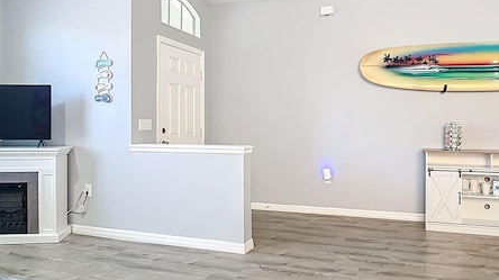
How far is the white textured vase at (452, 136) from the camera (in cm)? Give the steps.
Edge pixels: (452, 122), (452, 151)
Actual span ≈ 33.6 cm
Span in the image = 151 − 122 = 29 px
Focal length ≈ 380 px
Depth = focal length × actual span ÷ span in the image = 380 × 33.6 ÷ 29 = 440.3 cm
